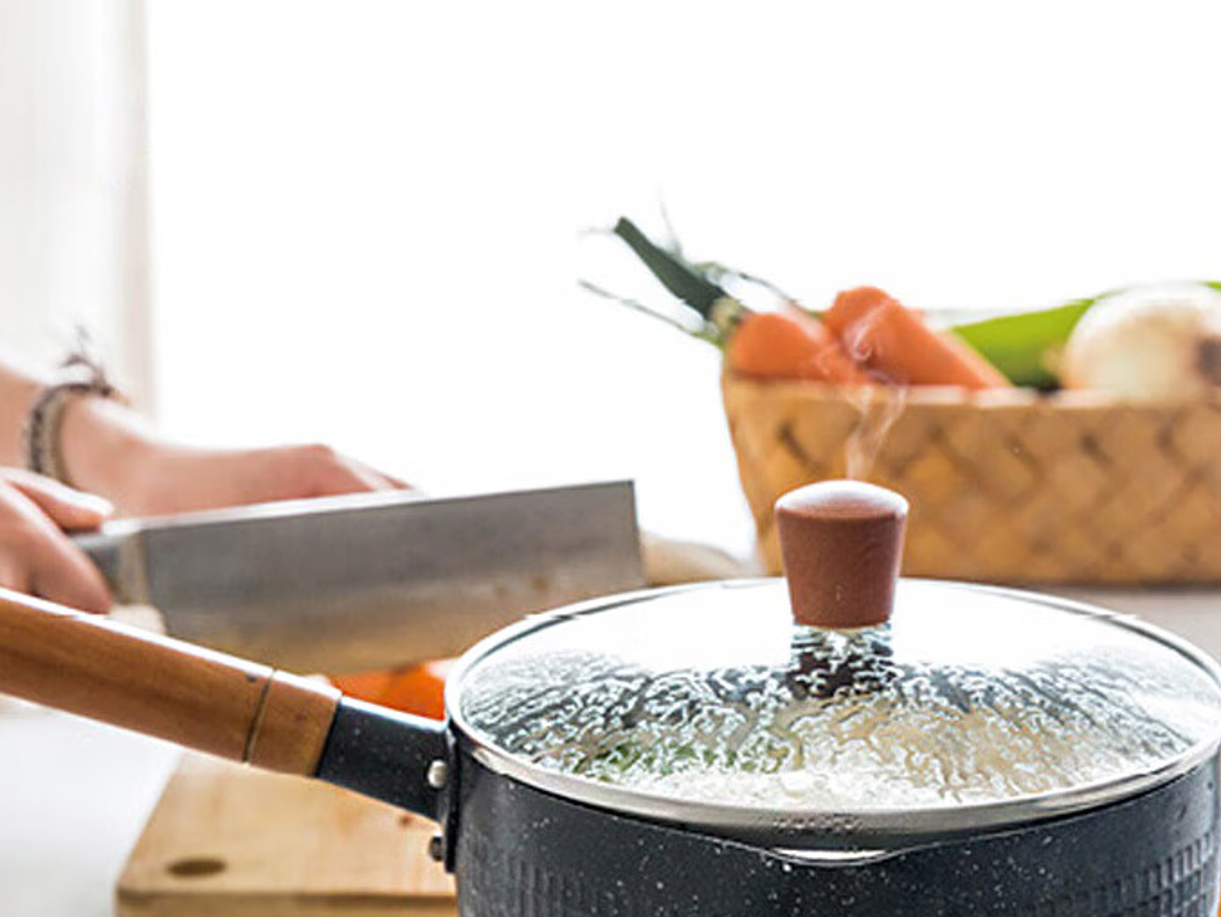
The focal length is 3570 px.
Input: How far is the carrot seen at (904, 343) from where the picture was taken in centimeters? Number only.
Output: 142.6
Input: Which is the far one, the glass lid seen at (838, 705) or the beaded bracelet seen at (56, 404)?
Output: beaded bracelet
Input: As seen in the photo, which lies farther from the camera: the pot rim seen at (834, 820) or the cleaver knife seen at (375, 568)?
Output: cleaver knife
